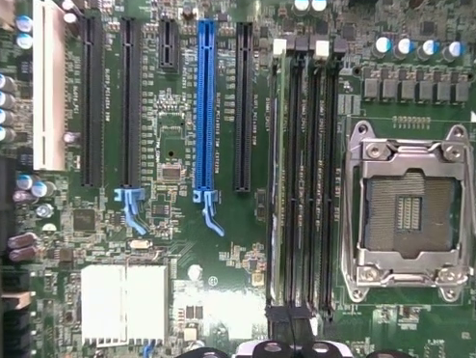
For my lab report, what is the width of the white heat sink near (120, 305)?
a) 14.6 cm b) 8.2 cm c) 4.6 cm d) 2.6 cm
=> c
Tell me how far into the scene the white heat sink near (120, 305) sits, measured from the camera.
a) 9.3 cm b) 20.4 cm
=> b
